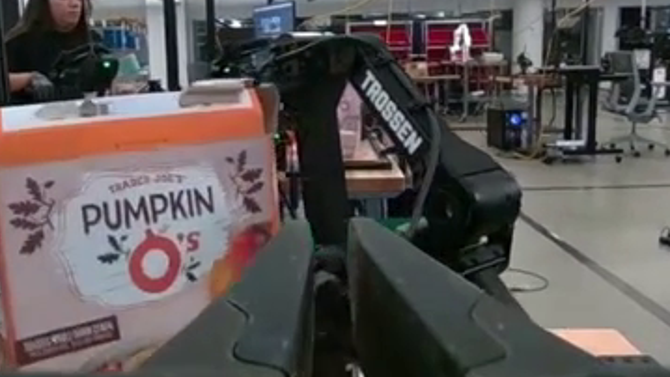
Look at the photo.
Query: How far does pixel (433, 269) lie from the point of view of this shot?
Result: 8.6cm or so.
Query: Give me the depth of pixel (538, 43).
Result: Roughly 562.8cm.
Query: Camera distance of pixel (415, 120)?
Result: Estimated at 55.8cm.
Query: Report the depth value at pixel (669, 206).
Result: I'd say 461.0cm.
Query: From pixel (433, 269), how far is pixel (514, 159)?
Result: Roughly 592.0cm in a straight line.
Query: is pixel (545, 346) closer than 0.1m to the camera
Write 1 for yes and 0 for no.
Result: 1
